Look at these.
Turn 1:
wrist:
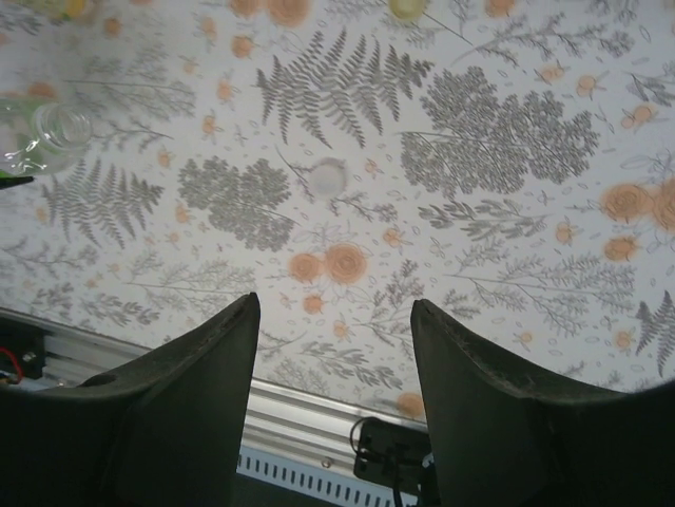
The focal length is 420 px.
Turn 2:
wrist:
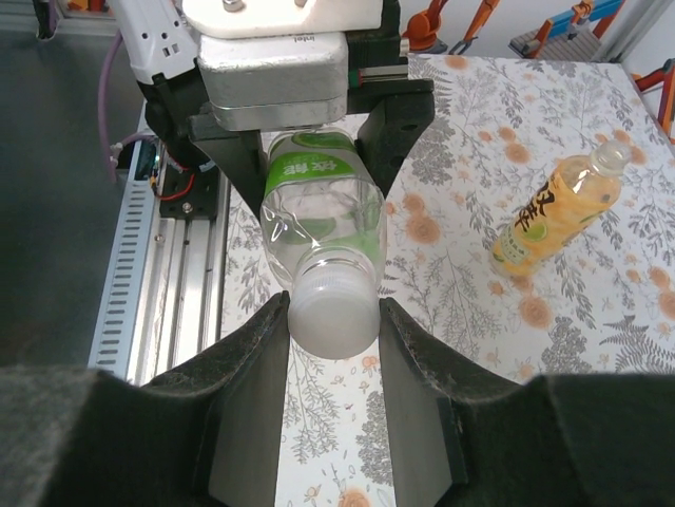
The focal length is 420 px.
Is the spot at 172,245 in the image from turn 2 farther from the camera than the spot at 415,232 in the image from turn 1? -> Yes
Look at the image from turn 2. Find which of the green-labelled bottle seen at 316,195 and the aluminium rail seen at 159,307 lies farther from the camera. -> The aluminium rail
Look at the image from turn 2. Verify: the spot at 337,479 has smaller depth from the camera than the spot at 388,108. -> No
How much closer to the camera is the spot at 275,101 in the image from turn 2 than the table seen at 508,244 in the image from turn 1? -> 233mm
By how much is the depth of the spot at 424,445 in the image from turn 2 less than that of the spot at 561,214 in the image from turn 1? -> 277mm
